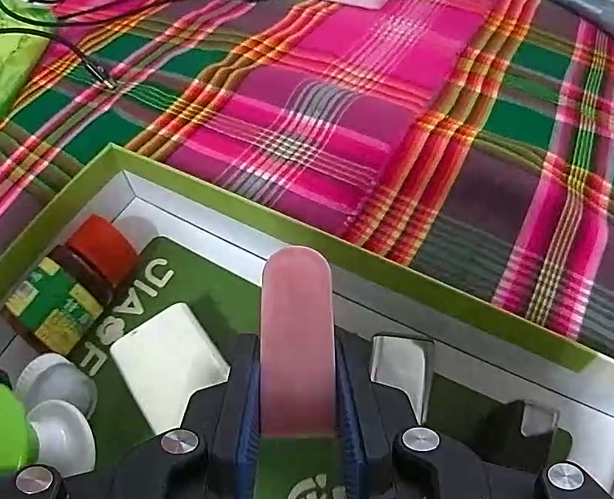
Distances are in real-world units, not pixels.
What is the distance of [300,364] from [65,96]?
26.3 centimetres

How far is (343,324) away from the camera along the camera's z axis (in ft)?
0.564

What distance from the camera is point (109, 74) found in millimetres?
281

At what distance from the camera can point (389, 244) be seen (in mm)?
194

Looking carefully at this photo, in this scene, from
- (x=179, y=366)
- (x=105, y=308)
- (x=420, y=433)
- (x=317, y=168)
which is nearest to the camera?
(x=420, y=433)

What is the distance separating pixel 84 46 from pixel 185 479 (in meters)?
0.342

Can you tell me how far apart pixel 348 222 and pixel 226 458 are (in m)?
0.137

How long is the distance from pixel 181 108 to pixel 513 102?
187 millimetres

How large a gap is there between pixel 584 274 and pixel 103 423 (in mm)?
199

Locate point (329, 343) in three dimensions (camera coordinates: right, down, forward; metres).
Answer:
(0.005, 0.022, 0.111)

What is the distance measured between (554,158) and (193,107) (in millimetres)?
195

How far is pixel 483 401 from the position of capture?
0.494 ft

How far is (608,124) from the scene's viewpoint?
0.750 ft

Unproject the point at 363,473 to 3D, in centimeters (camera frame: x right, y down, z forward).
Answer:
(1.0, 3.8, 7.4)

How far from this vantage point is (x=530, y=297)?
0.572ft

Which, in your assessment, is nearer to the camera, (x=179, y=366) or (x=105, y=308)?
(x=179, y=366)

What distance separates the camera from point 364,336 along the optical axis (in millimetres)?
169

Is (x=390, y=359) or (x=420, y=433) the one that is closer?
(x=420, y=433)

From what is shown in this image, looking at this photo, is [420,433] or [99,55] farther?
[99,55]

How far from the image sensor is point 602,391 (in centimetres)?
13.2

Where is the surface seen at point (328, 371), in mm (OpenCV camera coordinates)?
(5, 28, 108)

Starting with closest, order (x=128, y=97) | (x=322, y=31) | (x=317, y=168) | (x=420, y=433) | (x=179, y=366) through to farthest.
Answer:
(x=420, y=433)
(x=179, y=366)
(x=317, y=168)
(x=128, y=97)
(x=322, y=31)

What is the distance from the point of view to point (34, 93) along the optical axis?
0.927 ft
